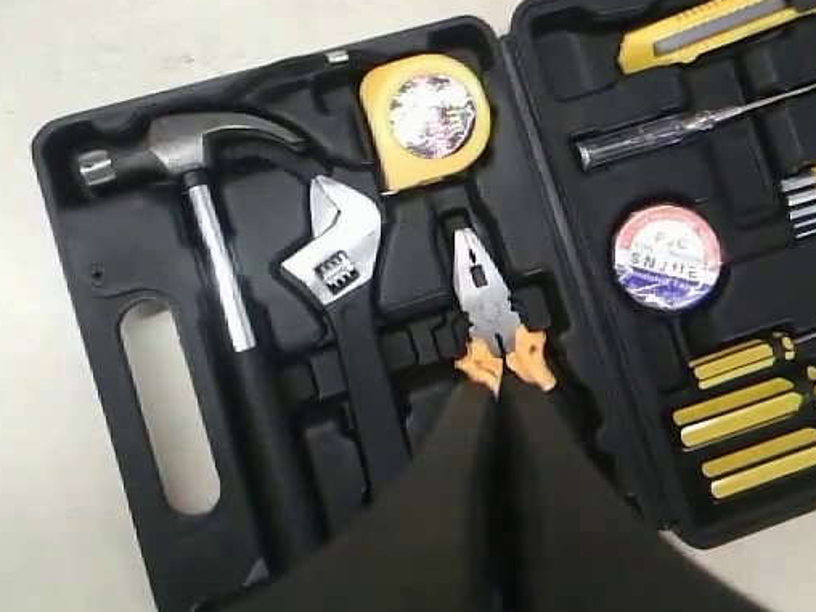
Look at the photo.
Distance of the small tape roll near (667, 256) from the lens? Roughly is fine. 0.37 m.
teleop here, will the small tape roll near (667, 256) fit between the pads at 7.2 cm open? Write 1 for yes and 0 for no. 1
